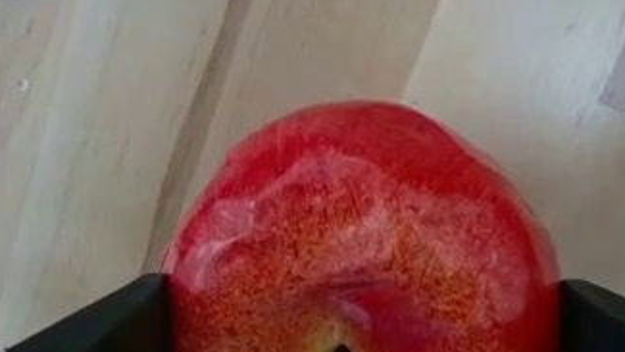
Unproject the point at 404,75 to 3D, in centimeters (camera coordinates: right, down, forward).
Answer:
(2.1, -2.2, 14.1)

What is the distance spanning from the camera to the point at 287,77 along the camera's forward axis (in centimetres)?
14.5

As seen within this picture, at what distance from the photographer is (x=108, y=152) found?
0.507 ft

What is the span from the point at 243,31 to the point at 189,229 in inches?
2.38

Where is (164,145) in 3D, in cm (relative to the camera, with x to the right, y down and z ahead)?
(-3.6, -0.7, 15.2)

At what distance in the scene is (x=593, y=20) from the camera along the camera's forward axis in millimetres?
134

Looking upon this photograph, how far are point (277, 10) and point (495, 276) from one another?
81mm

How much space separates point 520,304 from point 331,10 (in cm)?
7.9

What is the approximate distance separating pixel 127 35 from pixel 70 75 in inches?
0.72

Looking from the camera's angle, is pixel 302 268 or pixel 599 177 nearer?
pixel 302 268

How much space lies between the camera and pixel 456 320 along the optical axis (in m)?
0.09

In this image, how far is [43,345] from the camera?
0.251ft

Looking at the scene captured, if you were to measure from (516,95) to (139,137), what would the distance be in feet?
0.29

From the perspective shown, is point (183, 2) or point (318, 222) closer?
point (318, 222)

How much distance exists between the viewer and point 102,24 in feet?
0.49

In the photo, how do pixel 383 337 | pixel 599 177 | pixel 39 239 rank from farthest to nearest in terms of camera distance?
pixel 39 239
pixel 599 177
pixel 383 337

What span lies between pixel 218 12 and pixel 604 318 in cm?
10.2

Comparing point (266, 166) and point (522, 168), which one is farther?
point (522, 168)

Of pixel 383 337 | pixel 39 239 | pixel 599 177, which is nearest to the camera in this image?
pixel 383 337

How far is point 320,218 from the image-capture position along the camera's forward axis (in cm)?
9.1

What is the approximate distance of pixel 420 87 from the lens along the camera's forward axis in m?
0.14

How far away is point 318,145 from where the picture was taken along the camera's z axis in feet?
0.32

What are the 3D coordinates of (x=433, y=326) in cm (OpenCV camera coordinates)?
(1.7, 2.1, 8.8)
